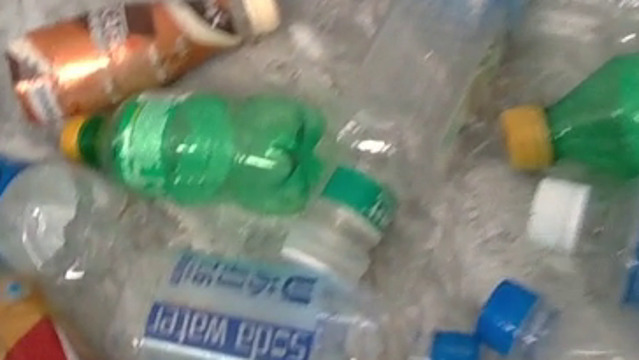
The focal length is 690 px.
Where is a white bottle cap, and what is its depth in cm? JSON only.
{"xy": [560, 201], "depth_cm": 29.1}
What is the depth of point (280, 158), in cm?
32.9
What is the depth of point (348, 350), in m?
0.275
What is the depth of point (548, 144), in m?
0.312
